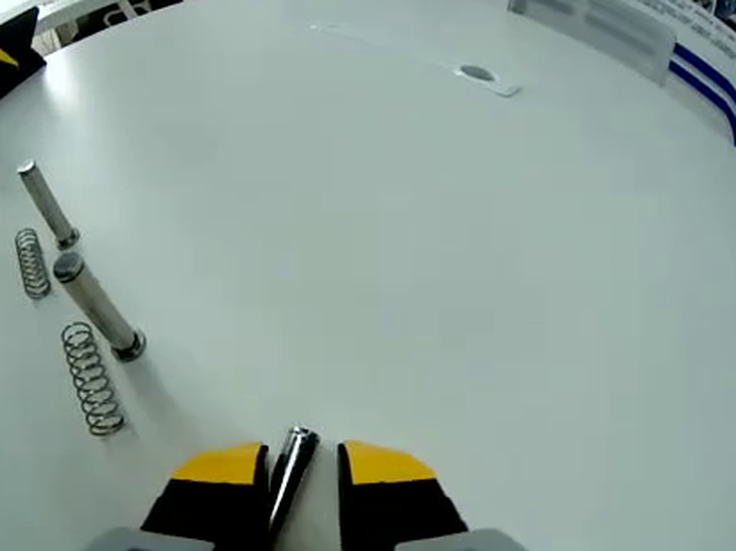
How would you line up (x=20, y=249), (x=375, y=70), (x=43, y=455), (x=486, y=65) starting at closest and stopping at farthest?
(x=43, y=455) < (x=20, y=249) < (x=375, y=70) < (x=486, y=65)

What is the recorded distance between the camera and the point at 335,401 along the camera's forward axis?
0.452ft

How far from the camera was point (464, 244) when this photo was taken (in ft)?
0.641

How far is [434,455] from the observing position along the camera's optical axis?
128mm

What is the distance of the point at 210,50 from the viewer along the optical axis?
1.180 feet

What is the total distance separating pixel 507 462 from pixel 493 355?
0.156 ft

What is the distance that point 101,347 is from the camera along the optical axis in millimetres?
135

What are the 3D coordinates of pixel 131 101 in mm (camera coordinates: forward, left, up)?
(278, 218, 168)

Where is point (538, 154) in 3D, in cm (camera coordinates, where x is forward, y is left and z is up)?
(26.6, -13.7, 9.2)

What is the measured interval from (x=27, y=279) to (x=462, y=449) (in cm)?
23.0

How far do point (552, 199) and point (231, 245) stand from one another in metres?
0.204

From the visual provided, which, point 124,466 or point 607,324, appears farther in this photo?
point 607,324

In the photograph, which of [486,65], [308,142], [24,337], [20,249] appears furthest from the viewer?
[486,65]

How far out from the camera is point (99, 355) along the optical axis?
0.425 ft

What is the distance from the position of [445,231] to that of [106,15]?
241.1 cm

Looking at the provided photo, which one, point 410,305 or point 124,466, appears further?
point 410,305

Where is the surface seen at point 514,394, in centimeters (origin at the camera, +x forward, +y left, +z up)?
(14.6, -6.3, -5.0)

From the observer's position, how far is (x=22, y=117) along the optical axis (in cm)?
27.4

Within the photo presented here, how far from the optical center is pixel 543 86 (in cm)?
37.3

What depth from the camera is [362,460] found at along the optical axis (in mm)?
93

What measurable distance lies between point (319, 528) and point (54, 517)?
0.347 ft

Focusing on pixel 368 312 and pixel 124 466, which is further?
pixel 368 312

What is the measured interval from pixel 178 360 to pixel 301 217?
0.319 feet
